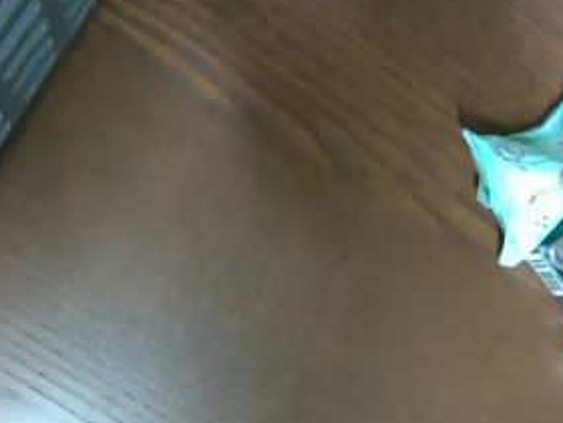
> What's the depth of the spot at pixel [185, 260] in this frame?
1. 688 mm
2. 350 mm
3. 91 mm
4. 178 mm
2.
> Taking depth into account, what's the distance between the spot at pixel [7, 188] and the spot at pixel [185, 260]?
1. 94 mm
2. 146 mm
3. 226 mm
1.
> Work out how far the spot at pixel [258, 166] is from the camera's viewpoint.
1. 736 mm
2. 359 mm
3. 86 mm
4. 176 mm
2.
